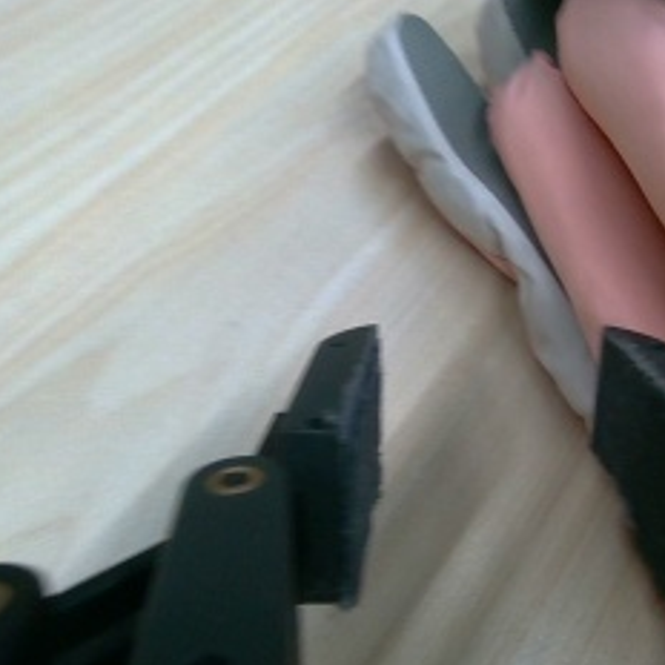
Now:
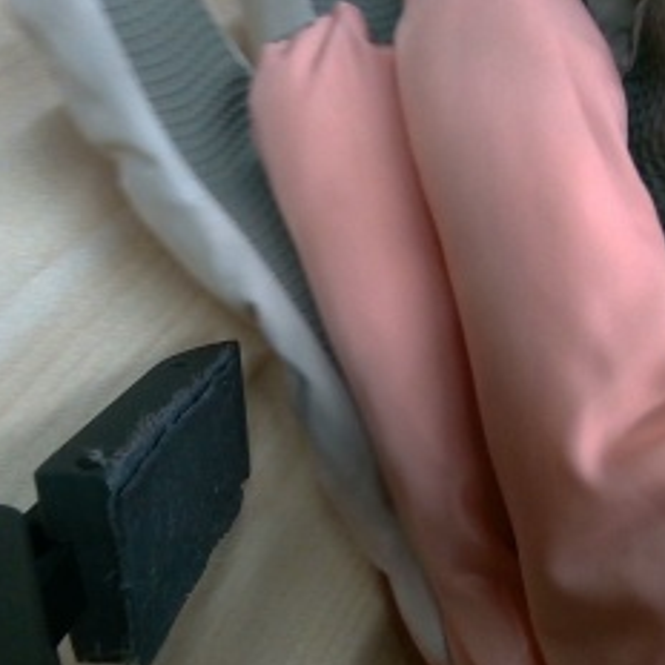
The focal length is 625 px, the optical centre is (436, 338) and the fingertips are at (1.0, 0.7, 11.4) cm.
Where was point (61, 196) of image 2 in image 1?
[380, 193]
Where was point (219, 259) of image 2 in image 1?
[477, 207]
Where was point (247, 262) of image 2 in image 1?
[495, 208]
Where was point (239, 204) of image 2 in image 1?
[487, 178]
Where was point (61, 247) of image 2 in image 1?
[378, 226]
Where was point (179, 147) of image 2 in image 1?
[453, 148]
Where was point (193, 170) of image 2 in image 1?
[461, 160]
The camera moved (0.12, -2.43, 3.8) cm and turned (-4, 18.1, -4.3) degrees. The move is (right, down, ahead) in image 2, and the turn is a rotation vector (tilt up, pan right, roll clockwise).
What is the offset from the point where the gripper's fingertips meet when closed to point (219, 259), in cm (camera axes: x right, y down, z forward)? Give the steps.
Match in image 1: (477, 207)
Lens distortion: small
With the camera's turn undone = (477, 207) rotated by (4, -18.1, 4.3) degrees = (287, 152)
Disparity in y = 152 - 259 = -107 px
Pixels from centre = 152 - 338 = -186 px
Depth = (focal length × move down - pixels from centre × move ahead) / disparity = (625 × (-2.43) - (-186) × 3.8) / (-107) = (-1518.75 - (-706.8)) / (-107) = -811.95 / (-107) = 7.6 cm
Right of the camera = (x - centre x) × depth / focal length = (219 - 436) × 7.6 / 625 = -2.6 cm
Down from the camera = (y - centre y) × depth / focal length = (259 - 338) × 7.6 / 625 = -1.0 cm
From the fingertips = (right, down, depth) - fingertips = (-2.6, -1.0, 7.6) - (1.0, 0.7, 11.4) = (-3.6, -1.7, -3.8) cm
If I closed now, would that point be between the fingertips? no
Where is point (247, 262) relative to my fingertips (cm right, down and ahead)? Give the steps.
Match in image 1: (495, 208)
Lens distortion: small
With the camera's turn undone = (495, 208) rotated by (4, -18.1, 4.3) degrees = (306, 156)
Disparity in y = 156 - 262 = -106 px
Pixels from centre = 156 - 338 = -182 px
Depth = (focal length × move down - pixels from centre × move ahead) / disparity = (625 × (-2.43) - (-182) × 3.8) / (-106) = (-1518.75 - (-691.6)) / (-106) = -827.15 / (-106) = 7.8 cm
Right of the camera = (x - centre x) × depth / focal length = (247 - 436) × 7.8 / 625 = -2.4 cm
Down from the camera = (y - centre y) × depth / focal length = (262 - 338) × 7.8 / 625 = -0.9 cm
From the fingertips = (right, down, depth) - fingertips = (-2.4, -0.9, 7.8) - (1.0, 0.7, 11.4) = (-3.4, -1.6, -3.6) cm
If I closed now, would that point be between the fingertips? no
